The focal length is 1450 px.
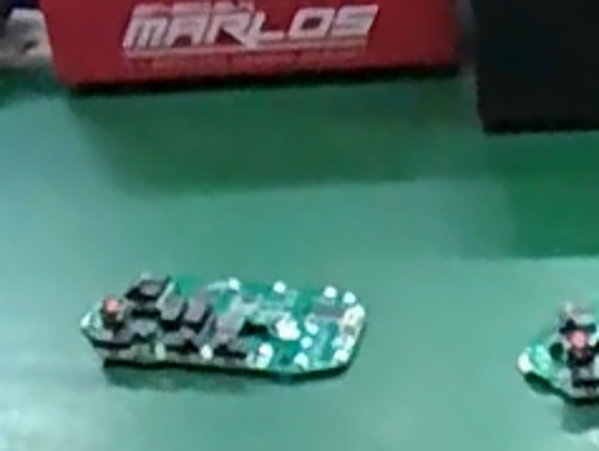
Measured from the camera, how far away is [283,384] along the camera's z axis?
1.638ft

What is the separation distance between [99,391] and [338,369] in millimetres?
83

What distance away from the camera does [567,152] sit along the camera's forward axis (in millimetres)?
592

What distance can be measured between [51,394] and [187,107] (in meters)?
0.211

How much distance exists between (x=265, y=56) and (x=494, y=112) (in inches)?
4.33

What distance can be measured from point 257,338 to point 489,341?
0.081 meters

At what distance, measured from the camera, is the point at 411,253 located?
544 millimetres

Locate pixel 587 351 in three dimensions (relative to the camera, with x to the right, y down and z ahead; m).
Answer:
(0.094, 0.041, 0.474)

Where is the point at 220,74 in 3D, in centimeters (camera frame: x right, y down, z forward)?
(-3.6, -6.9, 66.4)

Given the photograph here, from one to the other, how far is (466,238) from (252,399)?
4.18 inches

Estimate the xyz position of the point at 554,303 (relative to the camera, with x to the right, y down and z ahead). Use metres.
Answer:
(0.089, 0.027, 0.505)

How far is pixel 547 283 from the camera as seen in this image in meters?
0.515

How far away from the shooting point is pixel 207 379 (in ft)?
1.660

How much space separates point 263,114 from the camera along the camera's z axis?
2.170 feet

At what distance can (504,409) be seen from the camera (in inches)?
18.66

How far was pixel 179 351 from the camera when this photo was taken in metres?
0.510

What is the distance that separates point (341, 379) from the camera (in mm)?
497

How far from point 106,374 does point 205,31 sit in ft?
0.646
